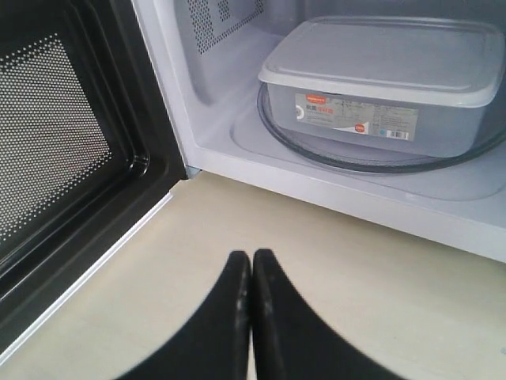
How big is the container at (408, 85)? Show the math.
Actual size: about 18.0 cm
Opposite edges: (260, 73), (496, 92)
Apparent size = sqrt((496 - 260)^2 + (92 - 73)^2) = 237 px
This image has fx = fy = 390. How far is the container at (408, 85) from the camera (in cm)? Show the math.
Depth = focal length * actual size / apparent size = 390 * 18.0 / 237 = 29.6 cm
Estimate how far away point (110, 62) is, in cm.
31.3
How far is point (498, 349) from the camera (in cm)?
25.1
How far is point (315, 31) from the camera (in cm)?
39.4
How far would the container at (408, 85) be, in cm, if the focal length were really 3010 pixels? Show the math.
Depth = focal length * actual size / apparent size = 3010 * 18.0 / 237 = 228.6 cm
